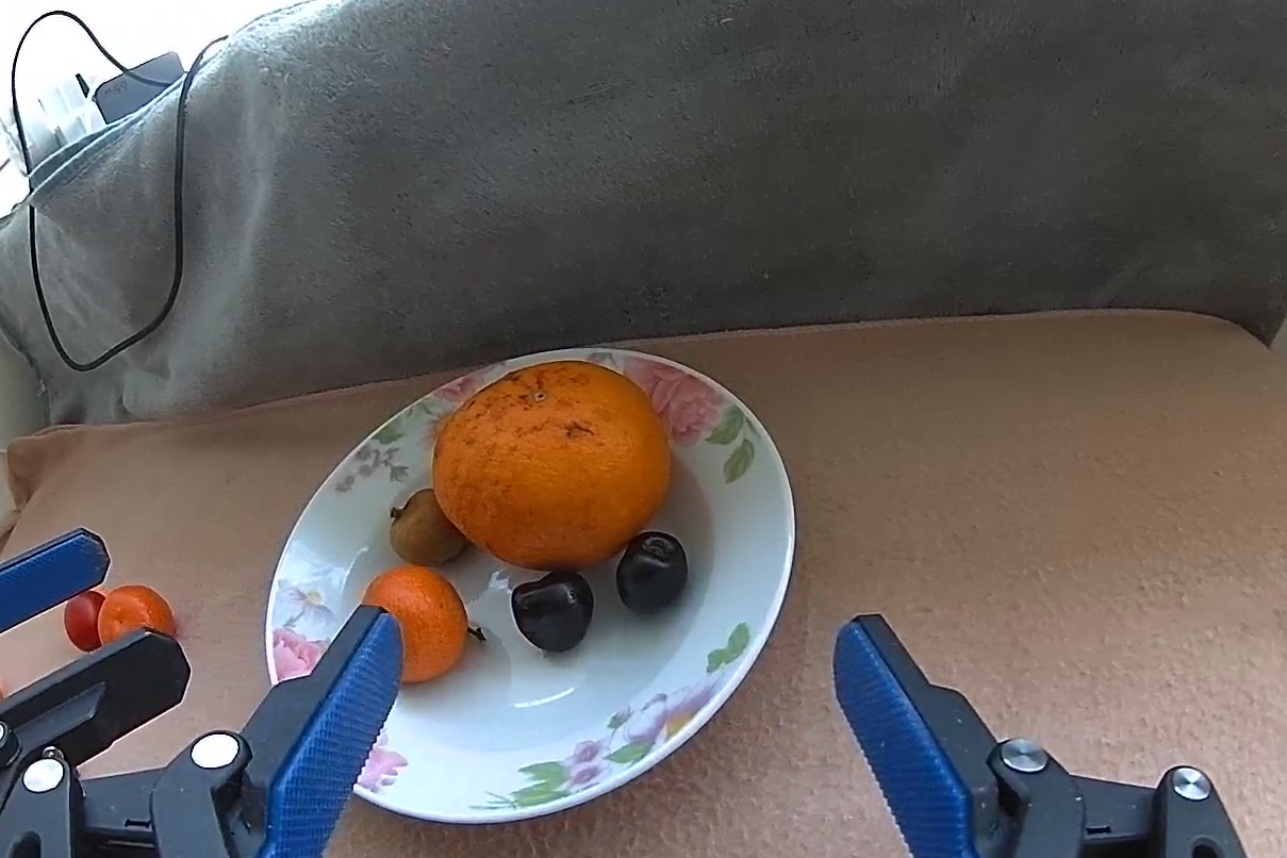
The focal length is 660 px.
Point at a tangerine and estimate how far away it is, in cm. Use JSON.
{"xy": [553, 462], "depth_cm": 18.0}
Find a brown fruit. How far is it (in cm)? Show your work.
Location: (423, 534)
Endpoints: (402, 504), (442, 563)
Apparent span = sqrt((442 - 402)^2 + (563 - 504)^2) = 71 px
Physical span: about 2.5 cm
Depth = focal length * physical span / apparent span = 660 * 2.5 / 71 = 23.2 cm
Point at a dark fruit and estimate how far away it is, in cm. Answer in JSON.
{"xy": [553, 607], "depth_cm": 18.7}
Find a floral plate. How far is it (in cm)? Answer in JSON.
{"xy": [523, 731], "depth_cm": 17.4}
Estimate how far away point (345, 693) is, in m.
0.088
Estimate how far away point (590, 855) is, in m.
0.152
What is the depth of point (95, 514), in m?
0.341
